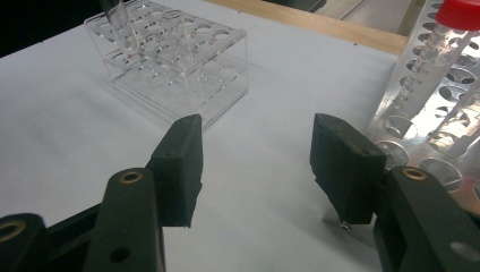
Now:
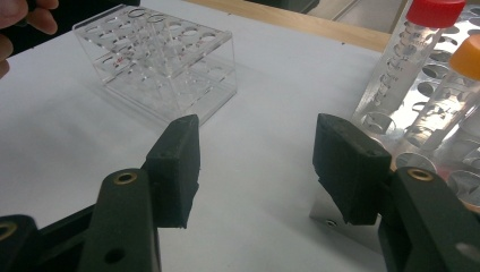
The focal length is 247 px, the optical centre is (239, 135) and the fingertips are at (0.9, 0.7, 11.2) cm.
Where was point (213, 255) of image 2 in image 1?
[221, 256]
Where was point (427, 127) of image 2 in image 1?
[451, 132]
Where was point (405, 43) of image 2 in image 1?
[432, 46]
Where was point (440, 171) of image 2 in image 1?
[466, 179]
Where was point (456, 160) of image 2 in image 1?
out of view
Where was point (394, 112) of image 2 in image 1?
[415, 117]
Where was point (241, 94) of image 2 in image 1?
[252, 93]
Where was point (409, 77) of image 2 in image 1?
[433, 81]
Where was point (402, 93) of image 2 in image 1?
[425, 97]
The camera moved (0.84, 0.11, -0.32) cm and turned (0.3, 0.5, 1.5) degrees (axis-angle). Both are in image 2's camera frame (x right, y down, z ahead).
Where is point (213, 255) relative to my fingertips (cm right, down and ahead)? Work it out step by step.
Same point in image 1: (221, 256)
Lens distortion: small
Corrected for the turn = (221, 256) rotated by (-0.3, -0.5, -1.5) degrees = (222, 258)
Shift in x = 222 - 213 = 9 px, too small to triangulate
Depth ~ 17.2 cm
Right of the camera = (x - centre x) * depth / focal length = (213 - 239) * 17.2 / 247 = -1.8 cm
Down from the camera = (y - centre y) * depth / focal length = (255 - 135) * 17.2 / 247 = 8.4 cm
From the fingertips = (right, down, depth) - fingertips = (-1.8, 8.4, 17.2) - (0.9, 0.7, 11.2) = (-2.7, 7.7, 6.0) cm
Between the fingers? no
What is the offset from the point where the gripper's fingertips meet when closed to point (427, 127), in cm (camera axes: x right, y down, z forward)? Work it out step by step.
Same point in image 1: (451, 132)
Lens distortion: small
Corrected for the turn = (451, 132) rotated by (-0.3, -0.5, -1.5) degrees = (447, 128)
Shift in x = 447 - 427 = 20 px
Pixels from centre = 447 - 239 = 208 px
Depth = (focal length * move right - pixels from centre * move ahead) / shift = (247 * 0.84 - 208 * (-0.32)) / 20 = (207.48 - (-66.56)) / 20 = 274.04 / 20 = 13.7 cm
Right of the camera ~ 10.6 cm
Down from the camera ~ -0.5 cm
From the fingertips = (right, down, depth) - fingertips = (10.6, -0.5, 13.7) - (0.9, 0.7, 11.2) = (9.7, -1.2, 2.5) cm
Between the fingers? no
